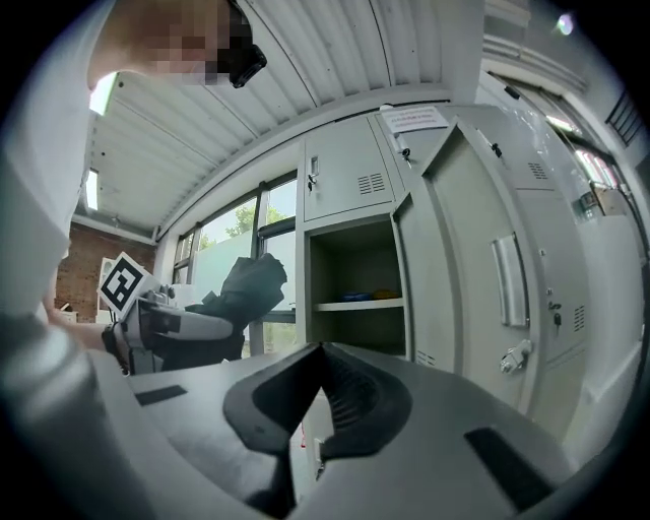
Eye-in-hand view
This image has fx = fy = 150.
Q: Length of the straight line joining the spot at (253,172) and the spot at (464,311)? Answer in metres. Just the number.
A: 1.967
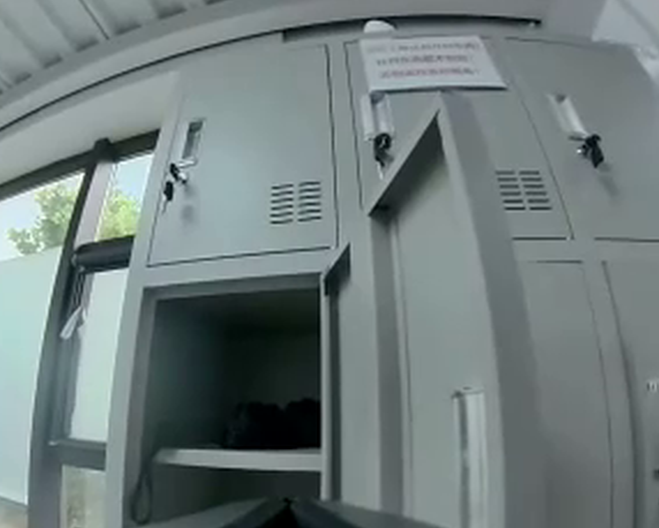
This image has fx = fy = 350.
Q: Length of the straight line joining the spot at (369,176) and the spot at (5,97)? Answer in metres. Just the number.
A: 2.158
